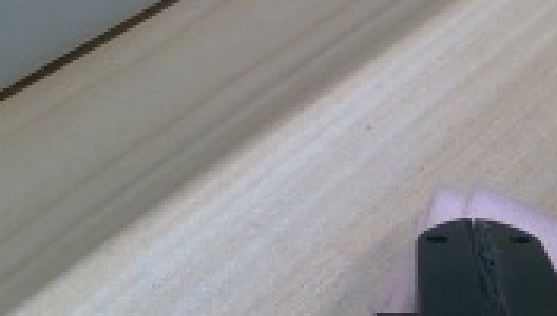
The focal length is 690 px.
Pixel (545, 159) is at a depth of 144 millimetres.
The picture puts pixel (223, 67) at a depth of 162 millimetres.
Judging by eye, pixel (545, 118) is 151 millimetres from the camera.
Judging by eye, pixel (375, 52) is 164 millimetres from the camera.
